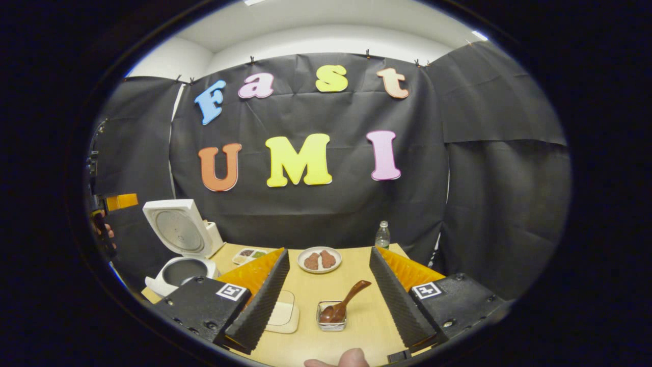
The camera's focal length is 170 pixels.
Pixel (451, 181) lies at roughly 0.795 meters from the camera.
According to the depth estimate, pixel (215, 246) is 0.678 meters from the camera.
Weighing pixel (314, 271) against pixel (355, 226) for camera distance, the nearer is pixel (314, 271).
